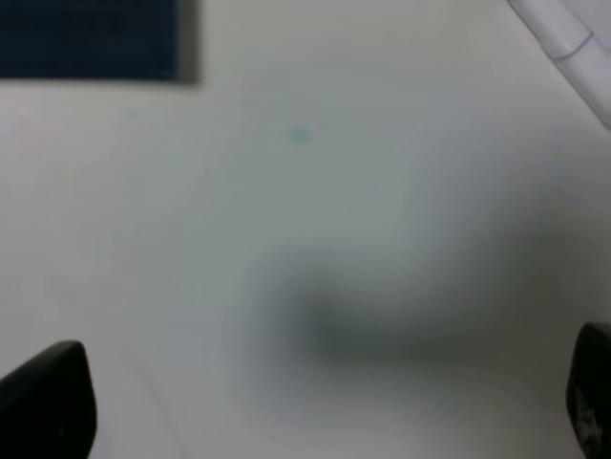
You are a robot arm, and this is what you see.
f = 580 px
distance from camera to the surface at x=364, y=266? Roughly is fine. Tell me briefly.
Along the camera's viewing axis, the surface at x=364, y=266 is 10 in out.
How far back from the lens is the surface at x=79, y=273? Roughly is fine. Tell me briefly.
The surface at x=79, y=273 sits 9 in from the camera.
What distance is there between the surface at x=364, y=266 and the surface at x=522, y=348? Roughly is fine. Tell me briefly.
The real-world distance between the surface at x=364, y=266 and the surface at x=522, y=348 is approximately 3 in.
What's the camera depth reading for the surface at x=112, y=396? Roughly is fine. Tell me briefly.
The range from the camera to the surface at x=112, y=396 is 10 in.
